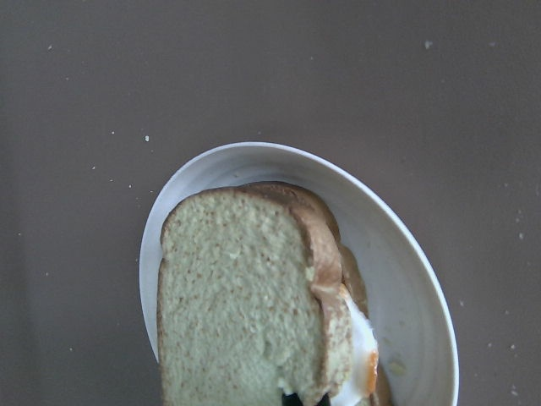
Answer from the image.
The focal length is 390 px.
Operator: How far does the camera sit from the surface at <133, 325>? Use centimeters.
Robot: Close to 32.7 cm.
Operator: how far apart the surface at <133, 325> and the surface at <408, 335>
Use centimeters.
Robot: I get 23.3 cm.
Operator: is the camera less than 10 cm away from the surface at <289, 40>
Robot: no
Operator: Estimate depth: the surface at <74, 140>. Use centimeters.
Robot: About 33.3 cm from the camera.
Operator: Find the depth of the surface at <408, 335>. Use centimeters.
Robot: Looks like 18.5 cm.
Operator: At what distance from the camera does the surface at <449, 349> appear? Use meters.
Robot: About 0.170 m.
